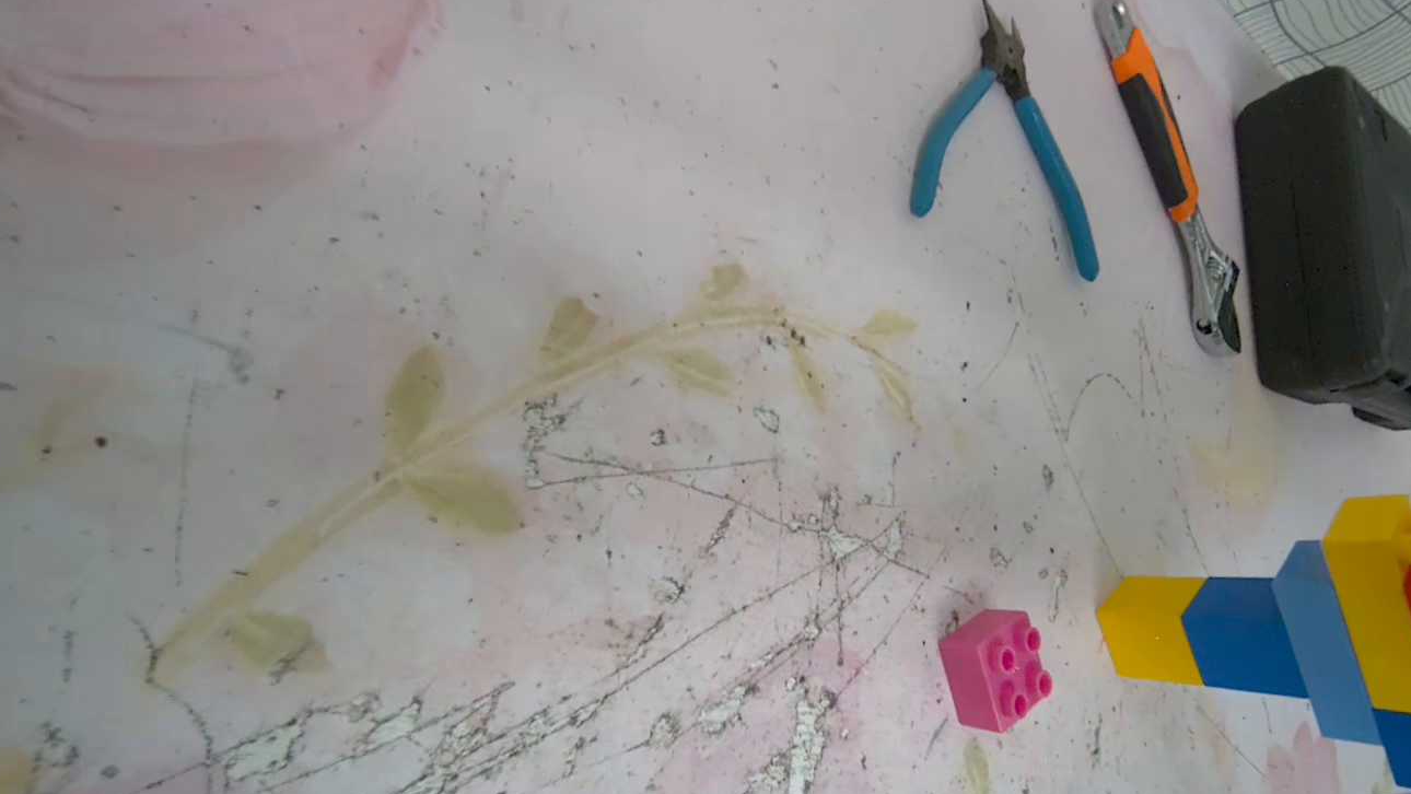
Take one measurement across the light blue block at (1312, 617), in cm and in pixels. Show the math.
Physical span ≈ 7.1 cm
Edge pixels: (1292, 550), (1351, 741)
Span in the image = √((1351 - 1292)² + (741 - 550)²) = 200 px
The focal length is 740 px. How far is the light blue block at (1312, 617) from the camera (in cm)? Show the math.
Depth = focal length × physical span / span in the image = 740 × 7.1 / 200 = 26.3 cm
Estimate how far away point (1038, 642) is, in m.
0.27
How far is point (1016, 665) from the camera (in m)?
0.27
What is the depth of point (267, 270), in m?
0.17
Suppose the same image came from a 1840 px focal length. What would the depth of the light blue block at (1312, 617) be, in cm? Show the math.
Depth = focal length × physical span / span in the image = 1840 × 7.1 / 200 = 65.3 cm
